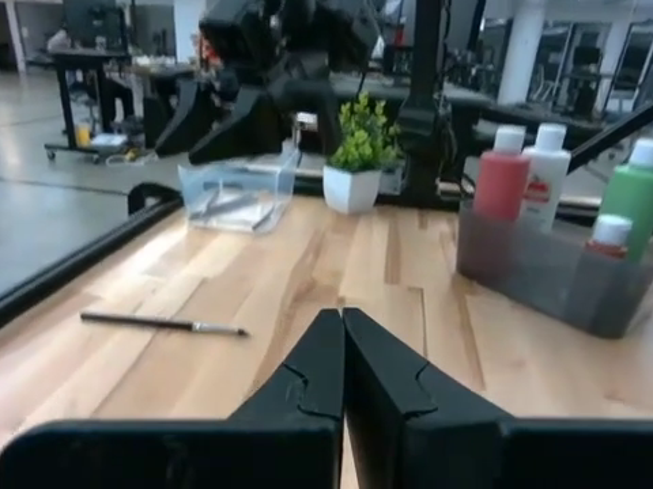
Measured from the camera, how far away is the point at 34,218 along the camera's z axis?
110.21 inches

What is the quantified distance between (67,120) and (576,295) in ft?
14.100

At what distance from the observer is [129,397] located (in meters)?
0.306

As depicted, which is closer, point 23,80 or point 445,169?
point 445,169

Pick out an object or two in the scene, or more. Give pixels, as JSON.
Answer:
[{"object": "clear tray", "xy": [238, 197]}]

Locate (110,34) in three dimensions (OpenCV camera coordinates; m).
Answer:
(-1.828, -1.782, 3.614)

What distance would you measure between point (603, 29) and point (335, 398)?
16.264 feet

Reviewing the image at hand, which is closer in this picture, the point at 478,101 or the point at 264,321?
the point at 264,321

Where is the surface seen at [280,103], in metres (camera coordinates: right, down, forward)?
(-0.037, -0.114, 0.356)

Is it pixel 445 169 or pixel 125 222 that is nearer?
pixel 125 222

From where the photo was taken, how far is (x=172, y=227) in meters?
0.600

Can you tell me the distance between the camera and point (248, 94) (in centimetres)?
35.1

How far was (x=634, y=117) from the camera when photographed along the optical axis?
2.168 feet

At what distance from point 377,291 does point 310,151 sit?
176 mm

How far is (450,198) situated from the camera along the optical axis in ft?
2.429

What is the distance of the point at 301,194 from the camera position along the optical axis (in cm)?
77.0

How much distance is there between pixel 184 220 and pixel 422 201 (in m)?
0.383

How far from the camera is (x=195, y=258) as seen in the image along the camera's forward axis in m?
0.517
